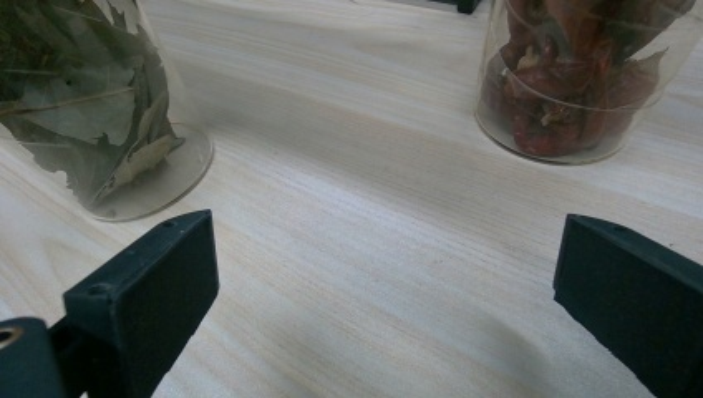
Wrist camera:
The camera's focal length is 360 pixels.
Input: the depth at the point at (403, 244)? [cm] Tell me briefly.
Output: The point at (403, 244) sits 12.9 centimeters from the camera.
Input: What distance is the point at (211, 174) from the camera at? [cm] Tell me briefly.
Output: The point at (211, 174) is at a depth of 16.1 centimeters.
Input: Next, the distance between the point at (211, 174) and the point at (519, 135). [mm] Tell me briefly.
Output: As the crow flies, the point at (211, 174) to the point at (519, 135) is 131 millimeters.
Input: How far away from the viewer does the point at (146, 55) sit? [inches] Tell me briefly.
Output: The distance between the lens and the point at (146, 55) is 5.1 inches.
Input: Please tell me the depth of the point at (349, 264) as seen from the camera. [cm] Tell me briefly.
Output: The point at (349, 264) has a depth from the camera of 12.7 centimeters.
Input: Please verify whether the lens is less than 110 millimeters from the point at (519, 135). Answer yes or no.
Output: No.
